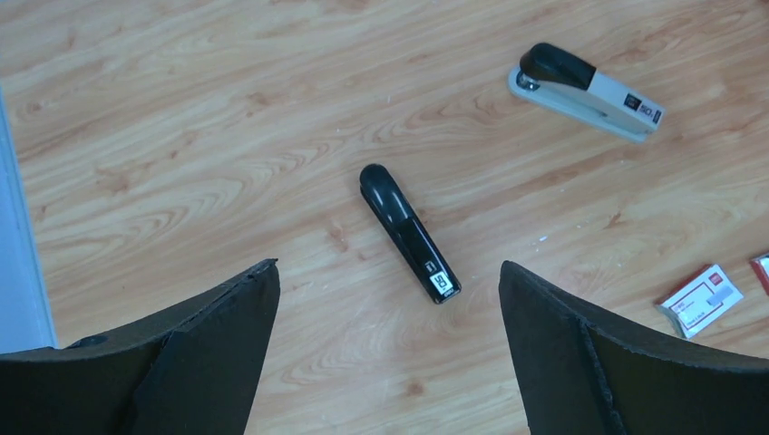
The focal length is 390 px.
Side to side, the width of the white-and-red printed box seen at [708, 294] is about 4.2 cm.
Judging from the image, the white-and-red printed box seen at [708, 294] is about 6.8 cm long.
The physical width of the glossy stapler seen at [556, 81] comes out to 5.4 cm.
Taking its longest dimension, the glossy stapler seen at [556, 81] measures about 14.4 cm.
